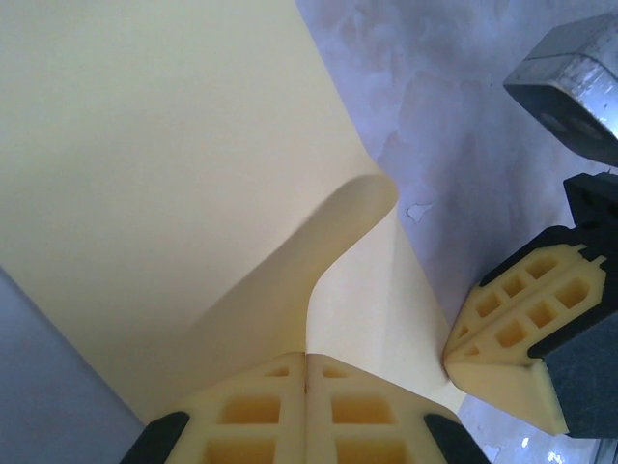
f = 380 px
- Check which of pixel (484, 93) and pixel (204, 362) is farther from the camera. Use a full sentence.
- As for pixel (484, 93) and pixel (204, 362), the farther away is pixel (484, 93).
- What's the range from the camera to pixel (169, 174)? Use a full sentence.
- The range from the camera to pixel (169, 174) is 8.8 centimeters.
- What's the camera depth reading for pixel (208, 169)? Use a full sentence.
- The depth of pixel (208, 169) is 9.4 centimeters.
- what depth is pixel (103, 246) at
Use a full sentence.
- The distance from the camera to pixel (103, 246) comes out to 7.9 centimeters.
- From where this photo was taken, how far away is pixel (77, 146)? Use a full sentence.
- The distance between the lens and pixel (77, 146) is 7.7 centimeters.
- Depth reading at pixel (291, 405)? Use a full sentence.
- Measured from the camera, pixel (291, 405) is 6.8 centimeters away.
